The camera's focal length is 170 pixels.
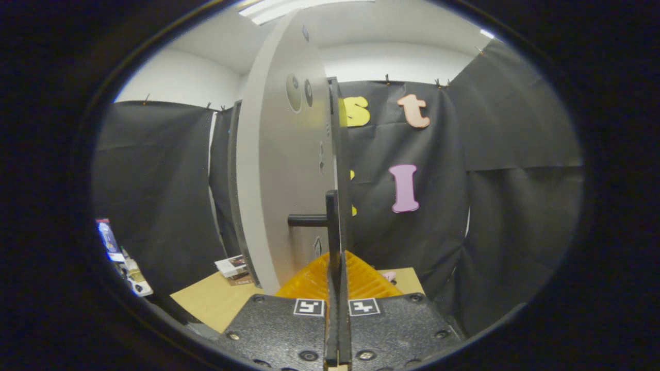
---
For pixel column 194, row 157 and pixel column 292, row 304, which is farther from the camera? pixel column 194, row 157
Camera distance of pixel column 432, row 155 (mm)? 793
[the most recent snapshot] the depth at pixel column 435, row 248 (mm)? 808
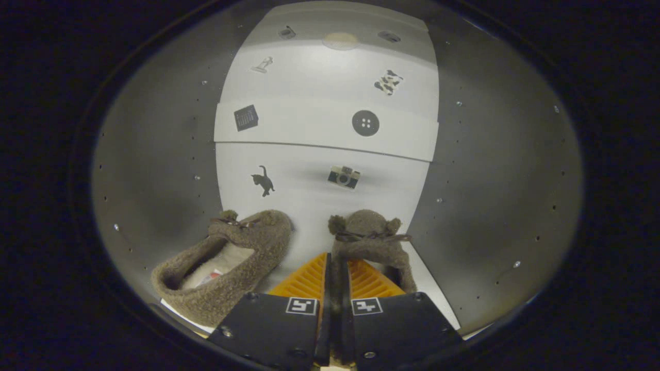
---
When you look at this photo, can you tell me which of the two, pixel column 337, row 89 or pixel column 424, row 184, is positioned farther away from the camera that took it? pixel column 424, row 184
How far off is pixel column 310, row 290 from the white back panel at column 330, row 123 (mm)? 196
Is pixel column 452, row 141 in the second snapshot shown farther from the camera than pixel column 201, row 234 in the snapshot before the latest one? no
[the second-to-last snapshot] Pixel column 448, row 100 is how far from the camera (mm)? 702
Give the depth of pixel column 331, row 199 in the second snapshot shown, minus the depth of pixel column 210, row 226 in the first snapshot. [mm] -712
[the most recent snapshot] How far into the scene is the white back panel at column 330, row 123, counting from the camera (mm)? 191
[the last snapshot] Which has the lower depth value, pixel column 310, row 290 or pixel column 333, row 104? pixel column 310, row 290
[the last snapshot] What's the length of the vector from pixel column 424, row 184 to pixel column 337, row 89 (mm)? 200
